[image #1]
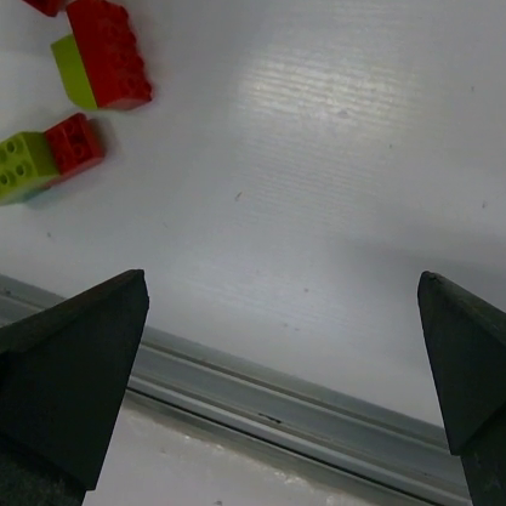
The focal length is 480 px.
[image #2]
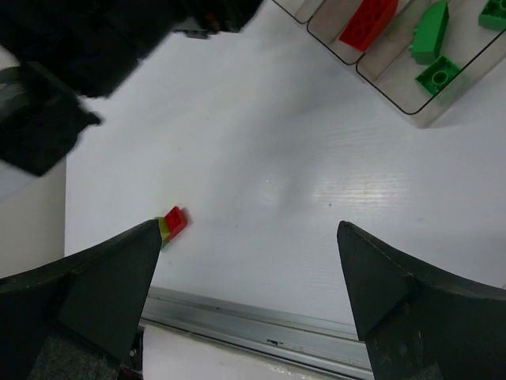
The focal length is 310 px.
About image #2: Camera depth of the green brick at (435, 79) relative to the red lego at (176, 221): closer.
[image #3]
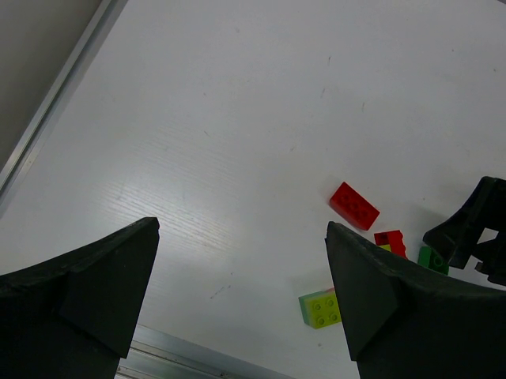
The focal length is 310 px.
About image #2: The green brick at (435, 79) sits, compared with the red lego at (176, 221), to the right in the photo.
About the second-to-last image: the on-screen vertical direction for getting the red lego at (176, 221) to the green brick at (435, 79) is up
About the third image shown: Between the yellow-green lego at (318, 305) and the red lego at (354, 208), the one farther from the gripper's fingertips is the red lego.
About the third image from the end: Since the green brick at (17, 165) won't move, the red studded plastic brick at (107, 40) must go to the left in the image to meet it.
